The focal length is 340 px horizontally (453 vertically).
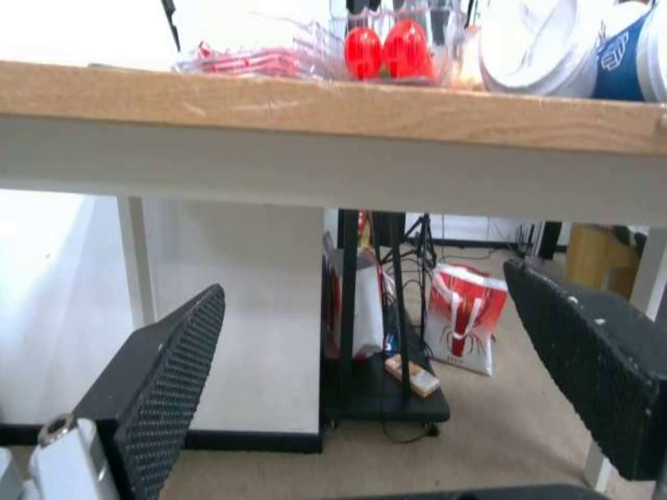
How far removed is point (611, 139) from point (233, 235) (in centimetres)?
77.5

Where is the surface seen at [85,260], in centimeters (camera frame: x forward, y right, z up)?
(84.2, -63.7, -0.6)

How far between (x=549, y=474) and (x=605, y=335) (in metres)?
1.15

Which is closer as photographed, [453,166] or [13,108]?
[13,108]

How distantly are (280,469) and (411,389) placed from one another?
456mm

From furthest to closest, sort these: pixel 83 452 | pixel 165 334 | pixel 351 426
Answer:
pixel 351 426
pixel 165 334
pixel 83 452

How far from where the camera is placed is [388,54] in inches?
8.01

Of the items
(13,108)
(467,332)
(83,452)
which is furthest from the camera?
(467,332)

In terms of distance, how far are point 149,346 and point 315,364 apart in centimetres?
86.6

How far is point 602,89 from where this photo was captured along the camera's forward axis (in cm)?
33.0

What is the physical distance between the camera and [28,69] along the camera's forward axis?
167mm

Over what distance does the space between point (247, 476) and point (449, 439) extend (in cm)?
61.2

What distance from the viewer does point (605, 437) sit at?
0.08 metres

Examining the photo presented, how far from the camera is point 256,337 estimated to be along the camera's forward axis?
35.50 inches

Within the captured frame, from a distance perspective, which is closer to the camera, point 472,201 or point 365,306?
point 472,201

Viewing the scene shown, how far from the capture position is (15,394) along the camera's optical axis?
2.986 ft

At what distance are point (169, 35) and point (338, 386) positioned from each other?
0.86 m

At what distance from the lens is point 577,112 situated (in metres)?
0.18

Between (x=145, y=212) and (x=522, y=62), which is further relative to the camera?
(x=145, y=212)

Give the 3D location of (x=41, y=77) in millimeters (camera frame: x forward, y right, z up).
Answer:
(167, -149, 68)

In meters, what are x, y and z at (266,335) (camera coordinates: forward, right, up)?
(0.902, -0.188, -0.158)

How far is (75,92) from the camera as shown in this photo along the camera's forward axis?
0.551 feet

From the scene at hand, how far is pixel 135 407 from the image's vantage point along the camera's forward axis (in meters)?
0.07
